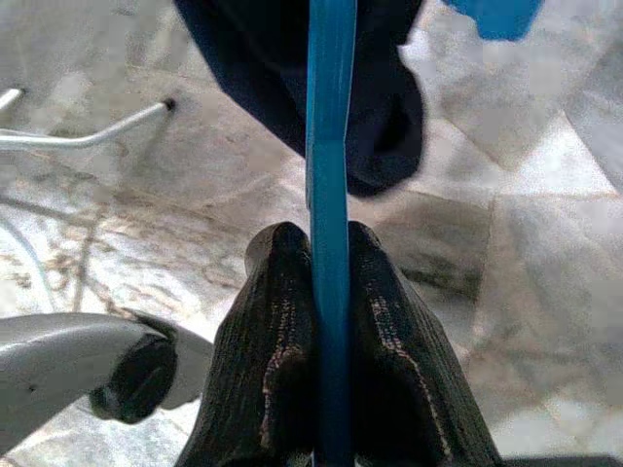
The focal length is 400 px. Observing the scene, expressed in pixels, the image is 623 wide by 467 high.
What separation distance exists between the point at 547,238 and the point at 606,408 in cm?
25.7

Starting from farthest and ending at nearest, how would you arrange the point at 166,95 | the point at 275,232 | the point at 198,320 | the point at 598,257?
the point at 166,95
the point at 198,320
the point at 598,257
the point at 275,232

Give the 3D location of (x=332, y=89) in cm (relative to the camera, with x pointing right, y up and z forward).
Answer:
(0.4, 2.7, 7.6)

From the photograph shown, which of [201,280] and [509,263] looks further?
[201,280]

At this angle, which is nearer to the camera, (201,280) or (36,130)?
(201,280)

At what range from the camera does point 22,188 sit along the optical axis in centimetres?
103.6

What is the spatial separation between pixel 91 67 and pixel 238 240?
28.10 inches

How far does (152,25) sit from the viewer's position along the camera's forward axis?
1.059m

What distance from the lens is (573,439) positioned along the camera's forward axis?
57.4 centimetres

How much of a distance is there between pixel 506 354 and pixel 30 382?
620 millimetres

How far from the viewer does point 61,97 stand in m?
1.091

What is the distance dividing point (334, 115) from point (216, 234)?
771 mm

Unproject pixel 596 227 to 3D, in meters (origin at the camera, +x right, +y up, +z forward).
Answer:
(0.458, 0.003, 0.633)

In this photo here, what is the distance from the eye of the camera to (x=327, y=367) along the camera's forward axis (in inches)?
2.51

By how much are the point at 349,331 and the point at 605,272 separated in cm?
71.4

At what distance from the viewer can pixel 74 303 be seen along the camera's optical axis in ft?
2.878

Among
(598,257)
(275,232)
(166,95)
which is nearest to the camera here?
(275,232)

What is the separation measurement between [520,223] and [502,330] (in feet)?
0.593

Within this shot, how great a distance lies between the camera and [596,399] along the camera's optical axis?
0.578 meters

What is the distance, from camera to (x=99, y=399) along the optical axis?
0.332 m

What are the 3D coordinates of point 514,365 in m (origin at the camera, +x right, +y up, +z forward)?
(0.318, -0.213, 0.617)

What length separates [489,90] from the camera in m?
0.734

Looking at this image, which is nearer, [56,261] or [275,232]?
[275,232]
